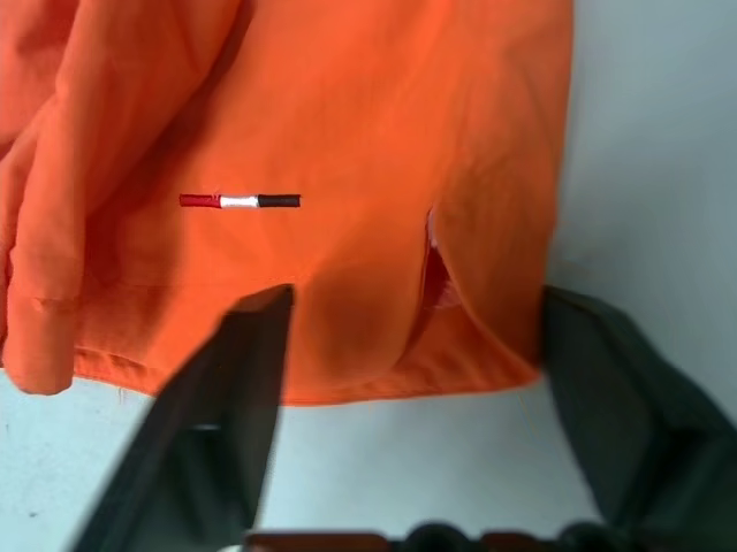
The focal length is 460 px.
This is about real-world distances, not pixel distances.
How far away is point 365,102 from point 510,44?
0.040 metres

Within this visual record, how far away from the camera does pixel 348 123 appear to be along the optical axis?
12.4 centimetres

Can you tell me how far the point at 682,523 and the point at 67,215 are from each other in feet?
0.465

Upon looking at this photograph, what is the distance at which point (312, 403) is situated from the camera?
12.0 cm

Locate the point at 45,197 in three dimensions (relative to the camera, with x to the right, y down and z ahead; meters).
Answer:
(-0.080, -0.020, 0.112)

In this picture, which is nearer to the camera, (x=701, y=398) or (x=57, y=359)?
(x=701, y=398)

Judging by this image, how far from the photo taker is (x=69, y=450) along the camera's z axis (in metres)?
0.162

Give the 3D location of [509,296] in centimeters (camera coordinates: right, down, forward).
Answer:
(3.0, 0.4, 9.5)

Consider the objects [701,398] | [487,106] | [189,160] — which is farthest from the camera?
[189,160]

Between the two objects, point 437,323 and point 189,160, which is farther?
point 189,160

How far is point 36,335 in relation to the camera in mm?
117

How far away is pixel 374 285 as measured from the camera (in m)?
0.110

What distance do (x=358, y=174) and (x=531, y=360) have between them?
0.065 metres

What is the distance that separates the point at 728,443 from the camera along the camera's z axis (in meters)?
0.061

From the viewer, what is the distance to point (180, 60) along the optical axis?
0.127 m

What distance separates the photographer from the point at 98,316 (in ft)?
0.464

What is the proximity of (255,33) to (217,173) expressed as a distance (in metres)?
0.044

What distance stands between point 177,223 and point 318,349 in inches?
2.47

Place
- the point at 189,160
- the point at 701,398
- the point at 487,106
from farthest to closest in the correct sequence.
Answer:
the point at 189,160 → the point at 487,106 → the point at 701,398

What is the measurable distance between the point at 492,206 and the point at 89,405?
152 millimetres

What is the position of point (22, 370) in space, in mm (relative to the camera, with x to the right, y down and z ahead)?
(-92, 25, 120)

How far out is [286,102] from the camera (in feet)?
0.423

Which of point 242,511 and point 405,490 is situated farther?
point 405,490
